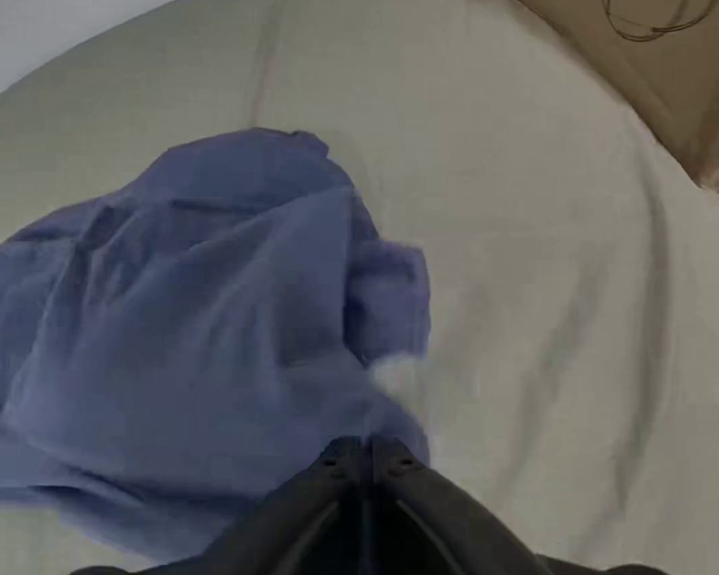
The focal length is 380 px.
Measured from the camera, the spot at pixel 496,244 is 21.4 cm away.
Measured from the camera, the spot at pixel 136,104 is 31.6 cm away.
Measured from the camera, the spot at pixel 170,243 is 20.3 cm away.
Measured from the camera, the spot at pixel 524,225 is 21.8 cm away.
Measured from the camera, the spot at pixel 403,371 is 18.7 cm away.
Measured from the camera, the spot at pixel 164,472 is 14.9 cm away.
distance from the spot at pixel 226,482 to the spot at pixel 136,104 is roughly 35.9 cm
